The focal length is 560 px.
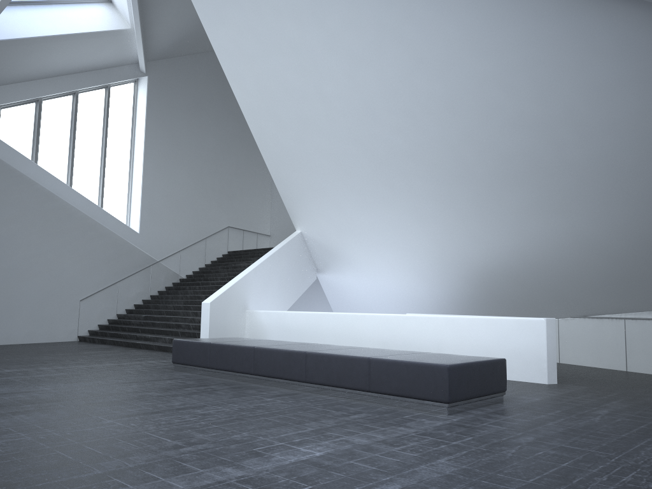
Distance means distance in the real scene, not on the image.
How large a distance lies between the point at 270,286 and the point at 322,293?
8801 millimetres

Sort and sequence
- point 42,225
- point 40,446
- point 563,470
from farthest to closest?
point 42,225, point 40,446, point 563,470

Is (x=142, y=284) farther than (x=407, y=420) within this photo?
Yes

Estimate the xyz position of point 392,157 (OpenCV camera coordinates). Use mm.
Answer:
(1516, -1980, 12863)

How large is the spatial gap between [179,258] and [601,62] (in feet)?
56.4

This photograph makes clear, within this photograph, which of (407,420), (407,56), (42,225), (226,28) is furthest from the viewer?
(42,225)

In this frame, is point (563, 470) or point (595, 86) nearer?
point (563, 470)

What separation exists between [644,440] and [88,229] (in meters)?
16.9

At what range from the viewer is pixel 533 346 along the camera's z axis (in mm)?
9591

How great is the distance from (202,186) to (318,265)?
6673 mm

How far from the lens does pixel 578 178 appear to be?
1004 cm

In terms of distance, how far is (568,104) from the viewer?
29.7ft

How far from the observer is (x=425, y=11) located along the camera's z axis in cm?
942

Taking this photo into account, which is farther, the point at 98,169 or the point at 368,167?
the point at 98,169

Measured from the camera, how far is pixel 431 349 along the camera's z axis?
10971mm

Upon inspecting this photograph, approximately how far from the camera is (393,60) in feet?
35.0

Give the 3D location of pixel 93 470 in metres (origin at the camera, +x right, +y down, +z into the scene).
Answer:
(-1.67, 1.63, 4.07)

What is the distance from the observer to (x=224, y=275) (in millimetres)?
20638

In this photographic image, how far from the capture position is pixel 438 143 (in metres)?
11.6

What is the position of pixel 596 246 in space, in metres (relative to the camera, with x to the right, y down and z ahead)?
(5.28, 0.04, 11.00)

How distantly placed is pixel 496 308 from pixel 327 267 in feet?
21.5

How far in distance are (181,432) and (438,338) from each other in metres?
6.57

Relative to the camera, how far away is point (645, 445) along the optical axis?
5161mm
